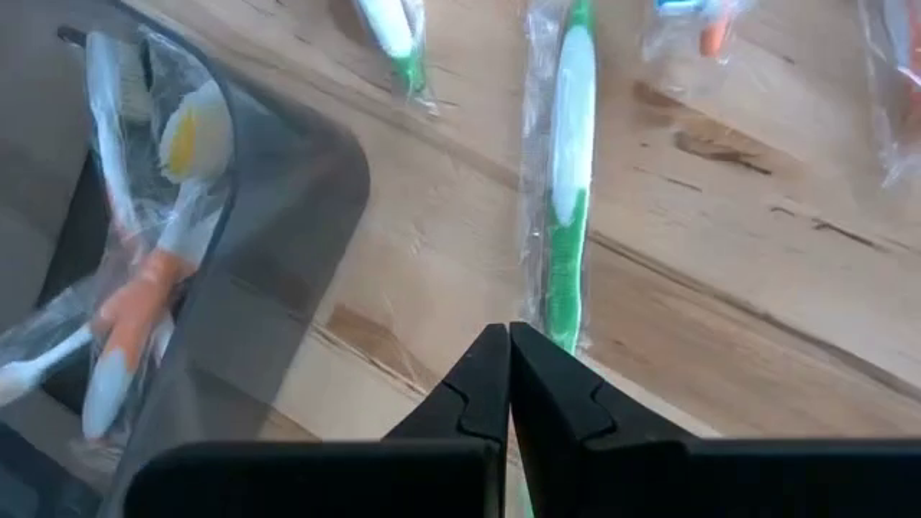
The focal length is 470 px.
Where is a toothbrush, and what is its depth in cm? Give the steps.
Pixel: (573, 102)
Endpoints: (550, 175), (590, 177)
Size in the image = √((590 − 550)² + (177 − 175)²) = 40 px
True size ≈ 1.3 cm
Depth = focal length × true size / size in the image = 470 × 1.3 / 40 = 15.3 cm
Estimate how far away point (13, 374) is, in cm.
18.0
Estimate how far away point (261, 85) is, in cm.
17.9
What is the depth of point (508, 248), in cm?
16.5
